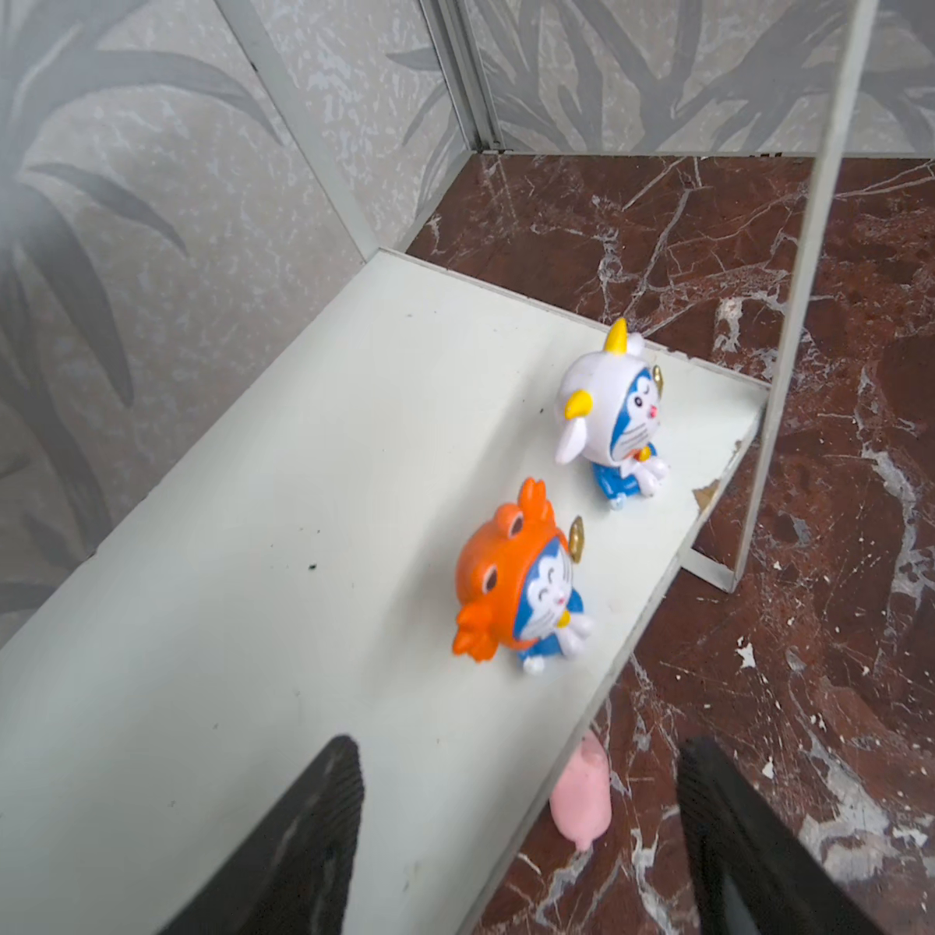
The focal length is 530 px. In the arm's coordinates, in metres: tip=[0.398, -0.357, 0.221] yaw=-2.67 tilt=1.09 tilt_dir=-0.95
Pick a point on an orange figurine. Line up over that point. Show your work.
Orange figurine: pixel (516, 579)
Where the gripper would land: (635, 818)
Gap right in the picture ~ 0.000 m
Gap up in the picture ~ 0.035 m
Picture right, in the arm's axes = (cos(yaw), sin(yaw)) = (cos(-2.67), sin(-2.67)) = (-0.891, -0.454)
Picture up, in the arm's axes = (-sin(yaw), cos(yaw)) = (0.454, -0.891)
Move = gap right * picture right + gap up * picture up = 0.000 * (-0.891, -0.454) + 0.035 * (0.454, -0.891) = (0.016, -0.031) m
Goal = tip + move = (0.398, -0.357) + (0.016, -0.031) = (0.414, -0.388) m
Distance to move = sqrt(0.016**2 + (-0.031)**2) = 0.035 m
Lined up before the move (within 0.02 m)? 0.035 >= 0.02, so no
